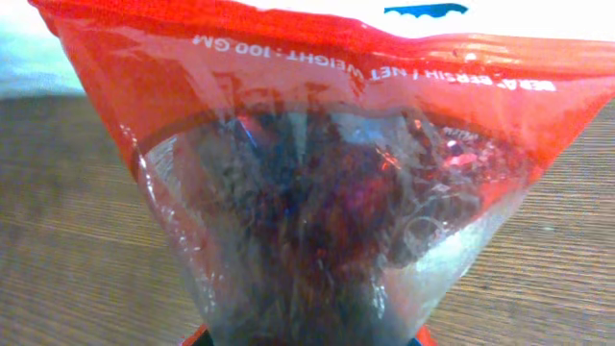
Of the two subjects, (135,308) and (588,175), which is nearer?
(588,175)

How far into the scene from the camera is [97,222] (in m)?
0.274

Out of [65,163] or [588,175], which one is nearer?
[588,175]

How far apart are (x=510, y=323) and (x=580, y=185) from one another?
86 millimetres

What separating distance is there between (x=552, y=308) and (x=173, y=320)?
0.752 ft

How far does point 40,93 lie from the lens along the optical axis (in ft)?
1.247

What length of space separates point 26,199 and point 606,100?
487 millimetres

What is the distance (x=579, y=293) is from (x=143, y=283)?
0.903 feet

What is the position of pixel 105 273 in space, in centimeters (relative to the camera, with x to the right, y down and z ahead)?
(-16.2, 8.3, 25.1)

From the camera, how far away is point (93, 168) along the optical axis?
30.1 centimetres

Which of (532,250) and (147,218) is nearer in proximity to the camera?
(532,250)

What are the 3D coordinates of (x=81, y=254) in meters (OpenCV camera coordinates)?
(-0.193, 0.071, 0.267)

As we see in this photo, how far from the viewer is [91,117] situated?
331mm

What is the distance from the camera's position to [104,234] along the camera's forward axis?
0.266 m

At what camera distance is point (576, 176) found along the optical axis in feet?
0.574

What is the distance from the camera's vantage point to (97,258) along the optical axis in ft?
0.851

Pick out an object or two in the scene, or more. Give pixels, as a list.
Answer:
- red bag (317, 173)

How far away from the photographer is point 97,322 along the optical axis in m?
0.236
